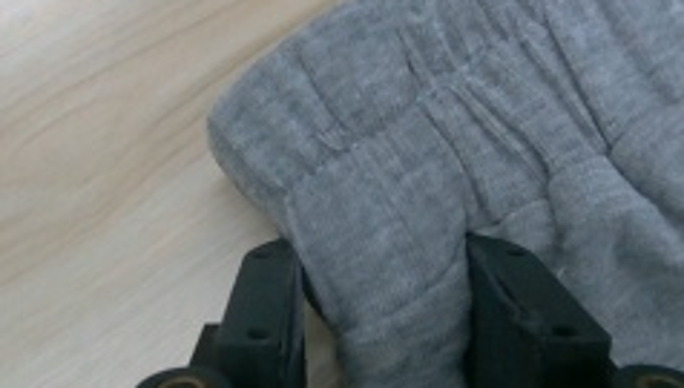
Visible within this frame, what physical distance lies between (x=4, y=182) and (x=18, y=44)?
3.3 cm

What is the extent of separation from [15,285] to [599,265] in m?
0.109

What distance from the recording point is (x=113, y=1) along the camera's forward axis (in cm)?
14.6

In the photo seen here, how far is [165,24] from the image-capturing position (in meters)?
0.144

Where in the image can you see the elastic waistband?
[438,44]

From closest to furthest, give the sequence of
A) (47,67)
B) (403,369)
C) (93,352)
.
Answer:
1. (403,369)
2. (93,352)
3. (47,67)

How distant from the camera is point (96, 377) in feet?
0.381

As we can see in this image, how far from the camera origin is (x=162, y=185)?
13.0 cm

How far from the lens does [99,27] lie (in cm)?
14.3

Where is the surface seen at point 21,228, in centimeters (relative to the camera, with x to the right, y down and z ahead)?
(-6.6, 0.7, 12.6)

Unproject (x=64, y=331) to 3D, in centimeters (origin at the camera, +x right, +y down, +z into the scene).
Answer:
(-5.4, 2.7, 11.9)

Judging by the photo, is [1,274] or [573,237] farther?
[1,274]

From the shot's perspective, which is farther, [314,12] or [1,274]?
[314,12]

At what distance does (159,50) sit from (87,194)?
1.43 inches

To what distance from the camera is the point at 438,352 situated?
92 mm

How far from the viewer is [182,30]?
14.3 cm

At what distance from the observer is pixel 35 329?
119mm
